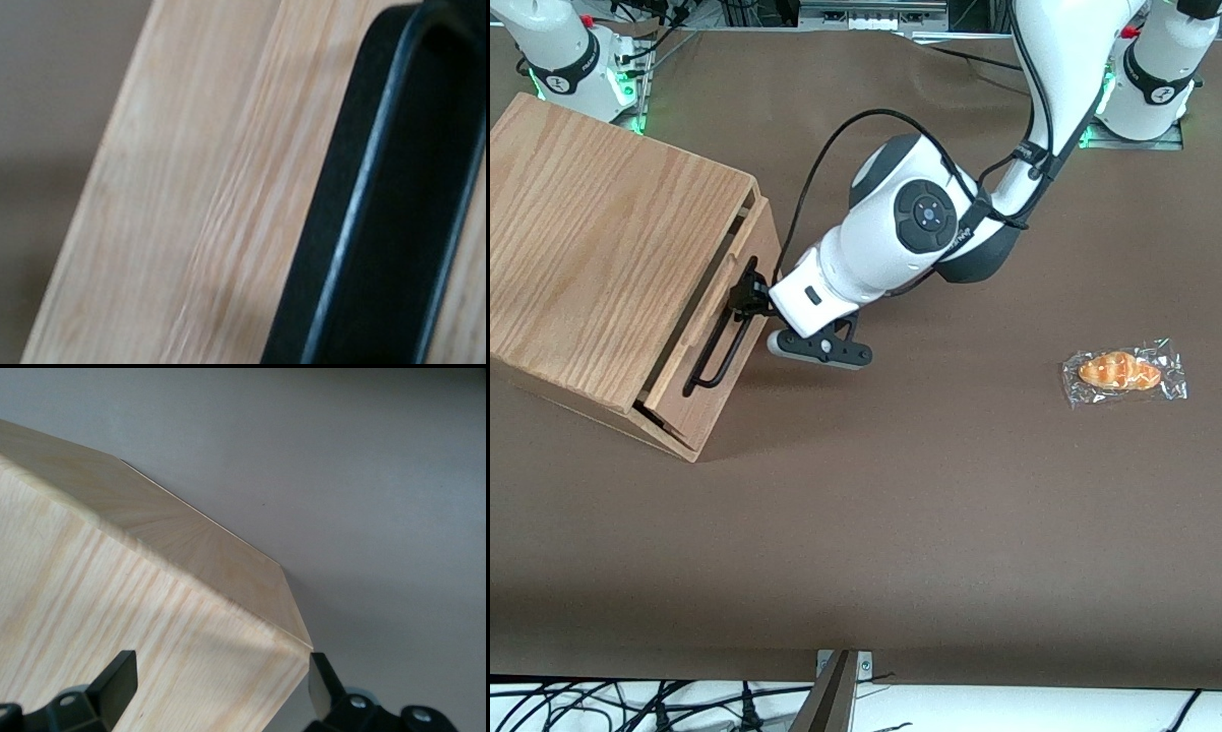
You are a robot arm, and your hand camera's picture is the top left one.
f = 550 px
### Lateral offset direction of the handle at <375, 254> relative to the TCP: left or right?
Right, judging by the image.

